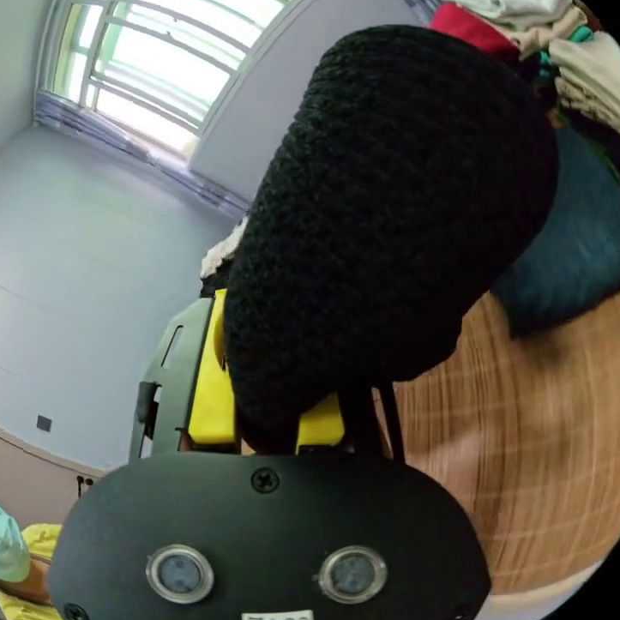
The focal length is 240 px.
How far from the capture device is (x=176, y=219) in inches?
85.80

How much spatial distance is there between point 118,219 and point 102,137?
3.303 feet

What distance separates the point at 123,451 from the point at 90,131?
3.144 m

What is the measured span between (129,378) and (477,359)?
7.034ft

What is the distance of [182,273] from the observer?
2104 millimetres

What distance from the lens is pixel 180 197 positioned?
88.84 inches

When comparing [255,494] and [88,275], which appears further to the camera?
[88,275]

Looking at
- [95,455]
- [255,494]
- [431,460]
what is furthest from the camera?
[95,455]

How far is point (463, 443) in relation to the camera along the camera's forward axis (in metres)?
0.295

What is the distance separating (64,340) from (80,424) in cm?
68.6

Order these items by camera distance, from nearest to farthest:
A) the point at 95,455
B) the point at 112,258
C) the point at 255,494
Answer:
the point at 255,494
the point at 95,455
the point at 112,258

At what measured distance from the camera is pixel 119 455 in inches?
51.33

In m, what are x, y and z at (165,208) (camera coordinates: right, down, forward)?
(-1.529, -1.091, 2.107)

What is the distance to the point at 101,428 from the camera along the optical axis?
1262 millimetres

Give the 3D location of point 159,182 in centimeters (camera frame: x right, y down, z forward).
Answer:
(-164.5, -144.3, 209.3)

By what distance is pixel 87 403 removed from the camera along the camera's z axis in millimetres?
1236

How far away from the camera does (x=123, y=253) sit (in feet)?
5.646

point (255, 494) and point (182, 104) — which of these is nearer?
point (255, 494)

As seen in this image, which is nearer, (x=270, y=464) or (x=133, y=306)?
(x=270, y=464)

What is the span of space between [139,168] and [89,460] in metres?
2.928

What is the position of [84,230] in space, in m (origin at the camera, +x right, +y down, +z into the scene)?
(-2.028, -0.723, 1.463)

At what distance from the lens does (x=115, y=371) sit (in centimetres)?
146.2

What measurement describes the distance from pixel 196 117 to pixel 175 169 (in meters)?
0.616
